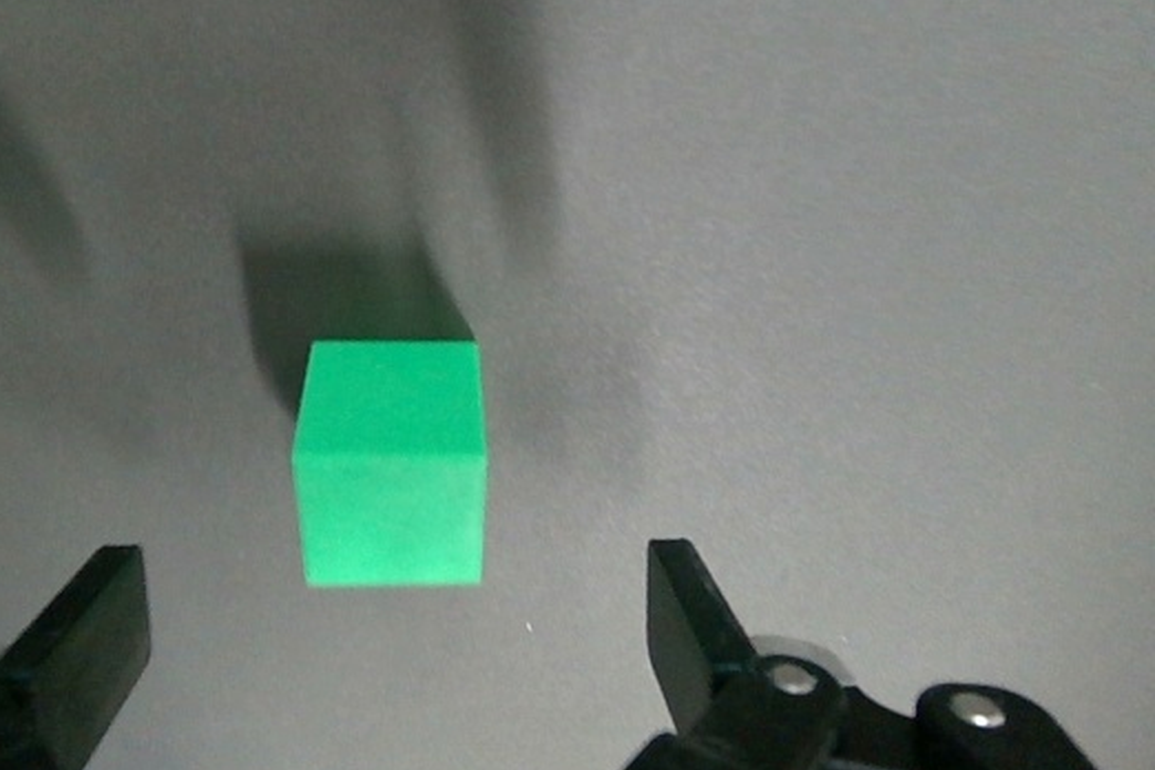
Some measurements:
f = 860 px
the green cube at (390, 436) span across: 1.4 in
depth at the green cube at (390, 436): 6.2 in
